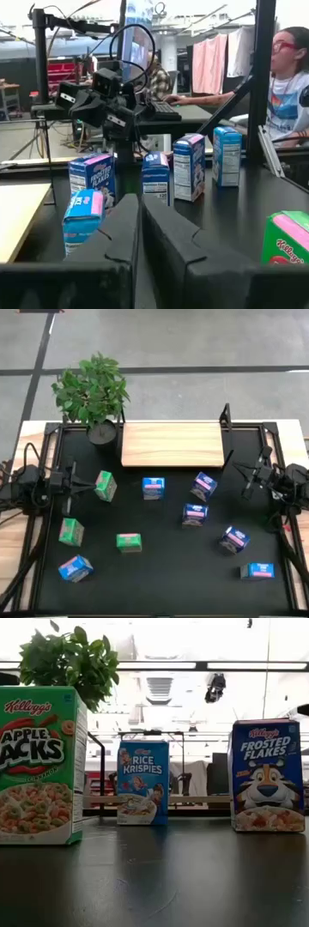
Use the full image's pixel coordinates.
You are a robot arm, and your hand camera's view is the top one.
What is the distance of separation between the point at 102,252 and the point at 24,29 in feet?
17.244

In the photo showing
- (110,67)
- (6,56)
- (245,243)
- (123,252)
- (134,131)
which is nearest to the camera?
(123,252)

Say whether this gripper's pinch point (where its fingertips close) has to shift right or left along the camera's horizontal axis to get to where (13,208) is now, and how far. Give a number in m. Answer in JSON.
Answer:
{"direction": "left", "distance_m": 0.235}

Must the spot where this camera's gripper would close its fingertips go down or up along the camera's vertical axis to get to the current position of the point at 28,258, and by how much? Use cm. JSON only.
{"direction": "down", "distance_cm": 13.5}

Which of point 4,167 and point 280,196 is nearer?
point 280,196

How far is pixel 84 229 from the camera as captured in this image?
0.854 ft

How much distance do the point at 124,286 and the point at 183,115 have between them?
3.952 ft

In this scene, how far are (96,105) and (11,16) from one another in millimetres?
4620

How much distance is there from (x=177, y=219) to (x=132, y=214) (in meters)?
0.013

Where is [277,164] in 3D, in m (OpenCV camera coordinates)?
(0.296, 0.024, 0.725)

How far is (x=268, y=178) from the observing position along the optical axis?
0.691 m

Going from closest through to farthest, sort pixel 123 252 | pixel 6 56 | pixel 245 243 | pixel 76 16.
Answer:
1. pixel 123 252
2. pixel 245 243
3. pixel 76 16
4. pixel 6 56

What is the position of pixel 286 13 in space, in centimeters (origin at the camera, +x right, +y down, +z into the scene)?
(155.7, -169.4, 358.6)

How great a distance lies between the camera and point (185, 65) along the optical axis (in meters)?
4.952

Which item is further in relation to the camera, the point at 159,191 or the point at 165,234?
the point at 159,191

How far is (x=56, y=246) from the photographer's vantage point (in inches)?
16.56

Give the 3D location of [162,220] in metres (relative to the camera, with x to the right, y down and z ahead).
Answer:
(0.002, 0.019, 0.081)

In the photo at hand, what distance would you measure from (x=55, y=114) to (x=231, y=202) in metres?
0.832

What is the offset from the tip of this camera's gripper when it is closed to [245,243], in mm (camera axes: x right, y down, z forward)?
(141, 114, 332)

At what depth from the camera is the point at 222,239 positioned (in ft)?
1.484

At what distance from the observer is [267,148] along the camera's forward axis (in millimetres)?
750

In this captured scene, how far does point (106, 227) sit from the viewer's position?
0.074 meters

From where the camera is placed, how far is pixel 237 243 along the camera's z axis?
1.454 feet

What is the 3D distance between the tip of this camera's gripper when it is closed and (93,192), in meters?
0.218

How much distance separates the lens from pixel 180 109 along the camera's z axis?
1.383 meters

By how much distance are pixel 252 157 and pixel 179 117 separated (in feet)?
1.367

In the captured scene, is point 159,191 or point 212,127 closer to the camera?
point 159,191
